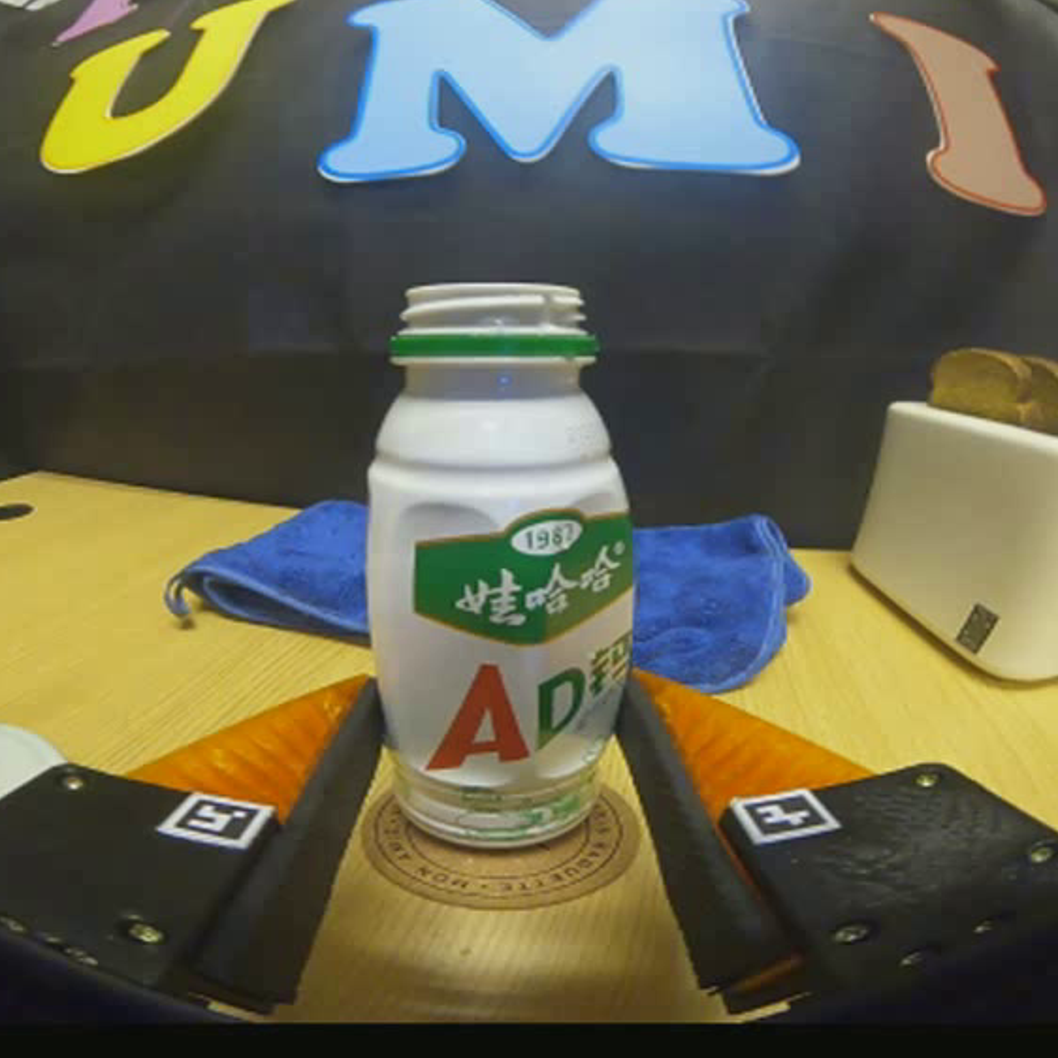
Operator: Sweeping your eyes across from the left edge, would the blue cloth at (296, 601) be seen after or before the midpoint?
Robot: before
Operator: After a top-bottom mirror of this image, would the part of the blue cloth at (296, 601) sit in the left or right half?
Robot: left
